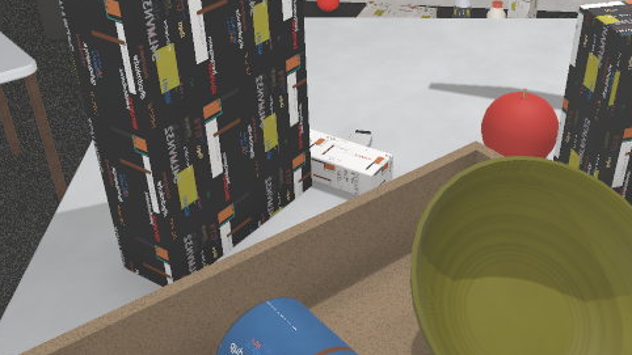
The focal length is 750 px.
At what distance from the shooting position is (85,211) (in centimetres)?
71.6

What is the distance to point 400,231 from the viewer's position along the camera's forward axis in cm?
62.7

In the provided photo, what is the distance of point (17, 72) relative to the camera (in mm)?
2114

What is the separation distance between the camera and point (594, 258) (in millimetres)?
506

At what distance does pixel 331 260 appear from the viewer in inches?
23.15

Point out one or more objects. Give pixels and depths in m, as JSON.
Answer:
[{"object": "bowl", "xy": [548, 300], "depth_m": 0.499}, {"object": "box", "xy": [348, 164], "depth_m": 0.715}]

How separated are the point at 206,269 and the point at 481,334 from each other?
19.2cm

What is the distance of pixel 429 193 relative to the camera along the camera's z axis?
628 mm

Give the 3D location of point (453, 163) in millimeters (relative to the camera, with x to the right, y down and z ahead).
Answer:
(117, -12, 629)

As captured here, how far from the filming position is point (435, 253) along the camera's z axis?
1.575 ft

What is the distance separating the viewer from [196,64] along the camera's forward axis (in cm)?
55.5

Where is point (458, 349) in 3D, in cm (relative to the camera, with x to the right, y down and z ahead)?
(9.0, 10.9, 46.4)
